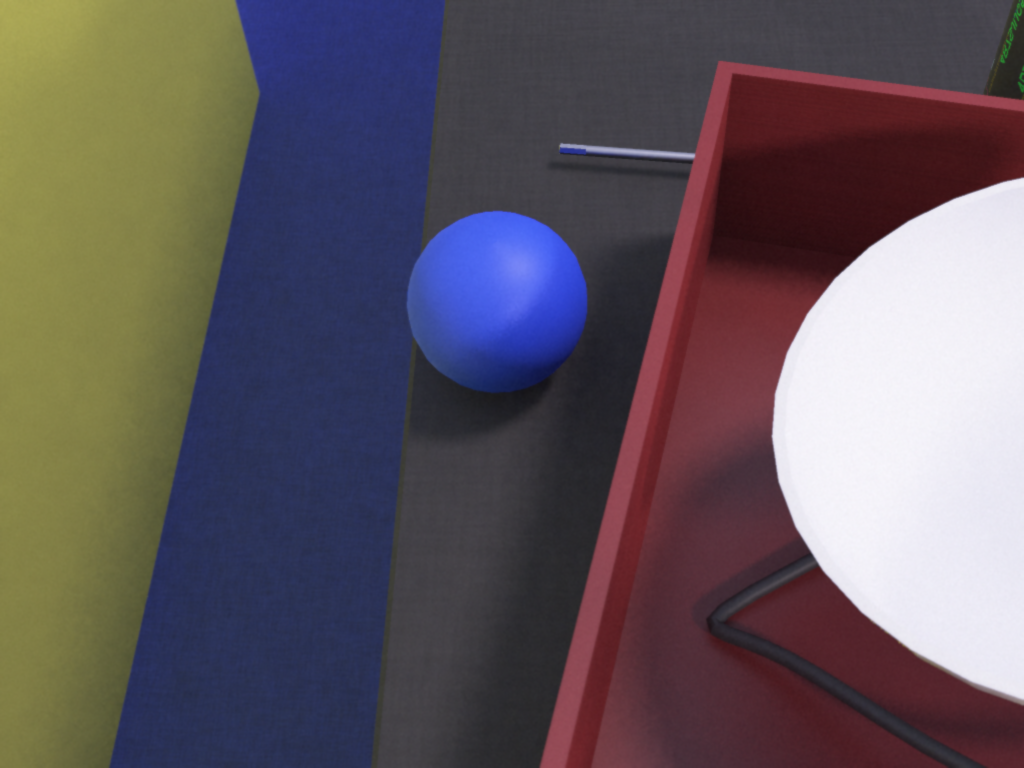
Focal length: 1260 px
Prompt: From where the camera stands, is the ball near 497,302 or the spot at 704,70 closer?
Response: the ball near 497,302

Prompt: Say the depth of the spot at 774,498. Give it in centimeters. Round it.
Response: ~38 cm

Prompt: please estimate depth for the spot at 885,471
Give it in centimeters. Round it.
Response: ~32 cm

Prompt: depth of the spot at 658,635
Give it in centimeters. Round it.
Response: ~35 cm

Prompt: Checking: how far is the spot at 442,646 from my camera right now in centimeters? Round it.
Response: ~36 cm

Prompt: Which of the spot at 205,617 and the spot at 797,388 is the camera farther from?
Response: the spot at 205,617

